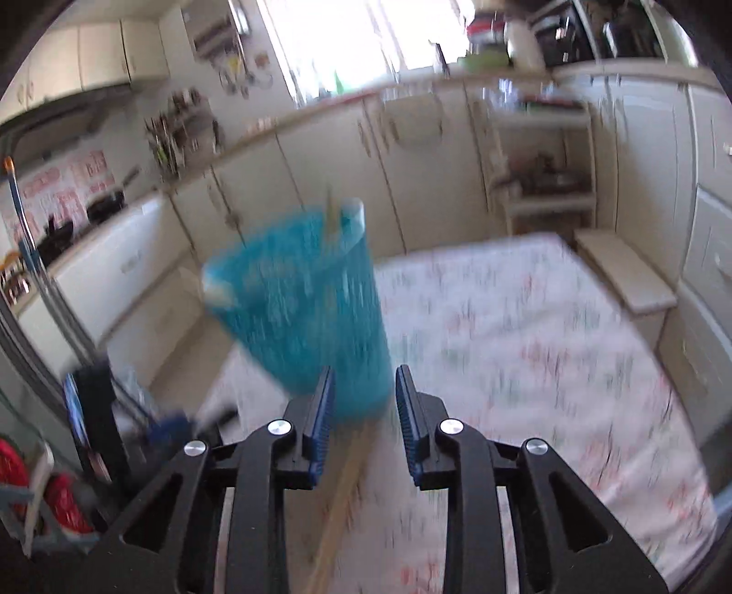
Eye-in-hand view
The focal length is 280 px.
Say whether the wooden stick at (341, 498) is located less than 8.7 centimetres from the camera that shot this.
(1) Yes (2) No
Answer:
(2)
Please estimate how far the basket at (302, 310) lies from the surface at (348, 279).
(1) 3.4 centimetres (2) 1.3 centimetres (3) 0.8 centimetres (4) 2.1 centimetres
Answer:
(1)
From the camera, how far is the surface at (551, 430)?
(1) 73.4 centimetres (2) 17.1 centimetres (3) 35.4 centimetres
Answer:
(2)
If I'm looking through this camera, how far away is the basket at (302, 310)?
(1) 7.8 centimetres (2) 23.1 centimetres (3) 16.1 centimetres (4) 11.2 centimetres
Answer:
(3)
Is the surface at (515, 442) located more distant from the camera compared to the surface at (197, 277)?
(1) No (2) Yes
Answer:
(1)
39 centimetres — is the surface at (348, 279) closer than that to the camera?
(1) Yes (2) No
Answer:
(1)
